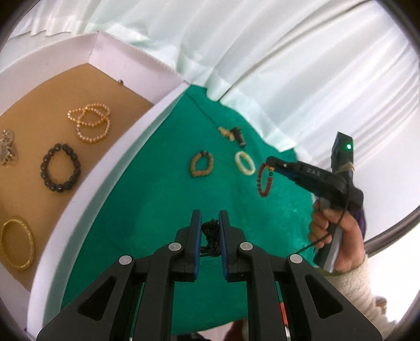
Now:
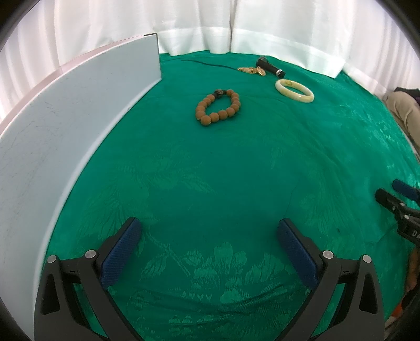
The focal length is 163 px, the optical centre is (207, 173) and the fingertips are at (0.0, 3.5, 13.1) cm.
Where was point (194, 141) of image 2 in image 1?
[186, 186]
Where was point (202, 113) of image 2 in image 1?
[193, 168]
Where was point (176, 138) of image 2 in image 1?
[178, 180]
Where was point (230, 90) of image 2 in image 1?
[210, 154]
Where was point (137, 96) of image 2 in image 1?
[155, 129]
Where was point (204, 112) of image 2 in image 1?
[194, 168]
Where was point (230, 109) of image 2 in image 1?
[207, 171]
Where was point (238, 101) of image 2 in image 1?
[212, 165]
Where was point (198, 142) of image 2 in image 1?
[188, 187]
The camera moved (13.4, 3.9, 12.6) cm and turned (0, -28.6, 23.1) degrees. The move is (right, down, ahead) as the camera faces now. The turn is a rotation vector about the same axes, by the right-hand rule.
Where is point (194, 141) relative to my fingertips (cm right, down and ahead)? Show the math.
In image 1: (186, 186)
Lens distortion: small
Corrected for the turn = (186, 186) rotated by (0, 28.6, -23.1) degrees = (276, 177)
Disparity in x = 276 - 194 = 82 px
Pixels from centre = 276 - 207 = 69 px
Depth = (focal length · move right - pixels from centre · move ahead) / disparity = (163 · 13.4 - 69 · 12.6) / 82 = (2184.2 - 869.4) / 82 = 1314.8 / 82 = 16.0 cm
Right of the camera = (x - centre x) · depth / focal length = (194 - 207) · 16.0 / 163 = -1.3 cm
Down from the camera = (y - centre y) · depth / focal length = (141 - 173) · 16.0 / 163 = -3.1 cm
From the fingertips = (right, down, depth) - fingertips = (-1.3, -3.1, 16.0) - (0.0, 3.5, 13.1) = (-1.3, -6.6, 2.9) cm
If I closed now, would that point be between the fingertips? no
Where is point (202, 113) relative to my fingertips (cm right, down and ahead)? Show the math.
In image 1: (193, 168)
Lens distortion: small
Corrected for the turn = (193, 168) rotated by (0, 28.6, -23.1) degrees = (275, 157)
Disparity in x = 275 - 202 = 73 px
Pixels from centre = 275 - 207 = 68 px
Depth = (focal length · move right - pixels from centre · move ahead) / disparity = (163 · 13.4 - 68 · 12.6) / 73 = (2184.2 - 856.8) / 73 = 1327.4 / 73 = 18.2 cm
Right of the camera ≈ -0.7 cm
Down from the camera ≈ -7.0 cm
From the fingertips = (right, down, depth) - fingertips = (-0.7, -7.0, 18.2) - (0.0, 3.5, 13.1) = (-0.7, -10.5, 5.1) cm
If I closed now, would that point be between the fingertips? no
